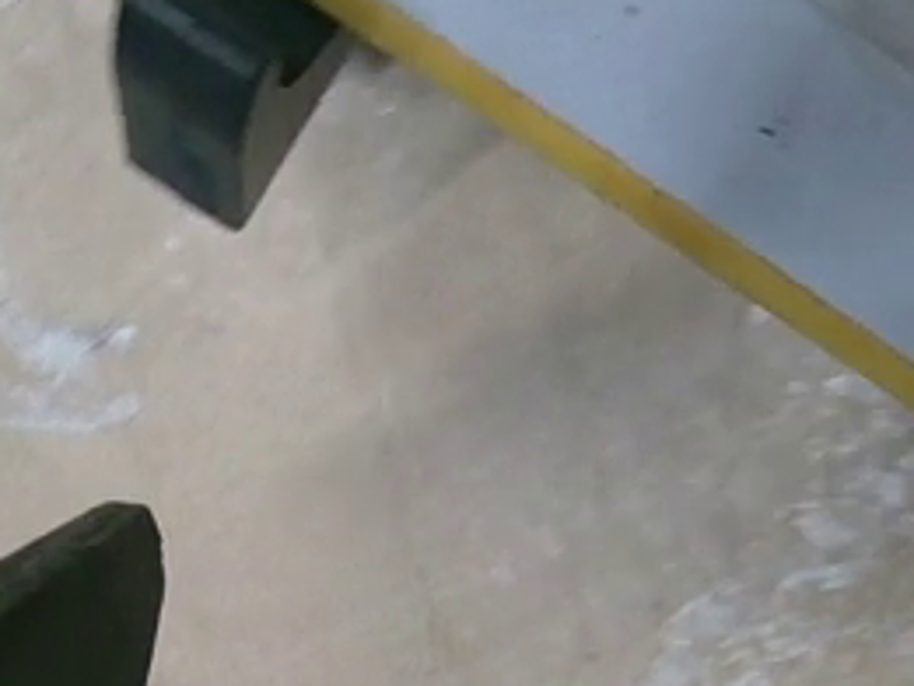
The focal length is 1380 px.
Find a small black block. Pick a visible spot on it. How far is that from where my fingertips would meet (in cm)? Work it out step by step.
Where the fingertips would meet: pixel (562, 532), depth ≈ 15.0 cm
Small black block: pixel (218, 82), depth ≈ 13.2 cm
Ahead = object depth - fingertip depth = 13.2 - 15.0 = -1.8 cm
Right of the fingertips ≈ -3.3 cm
Down from the fingertips ≈ -4.5 cm
Distance = √(ahead² + right² + down²) = √((-1.8)² + (-3.3)² + (-4.5)²) = 5.9 cm
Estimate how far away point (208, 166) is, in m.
0.141
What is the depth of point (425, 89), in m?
0.151
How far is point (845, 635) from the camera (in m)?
0.173
